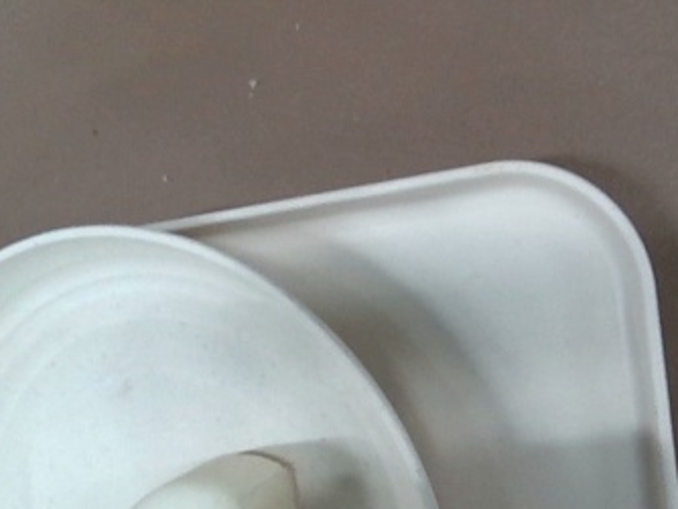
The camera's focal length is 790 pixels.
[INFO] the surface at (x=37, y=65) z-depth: 26.8 centimeters
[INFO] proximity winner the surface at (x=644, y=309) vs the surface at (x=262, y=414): the surface at (x=644, y=309)
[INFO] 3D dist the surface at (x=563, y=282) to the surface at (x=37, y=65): 18.3 centimeters
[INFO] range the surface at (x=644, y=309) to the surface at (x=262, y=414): 11.0 centimeters
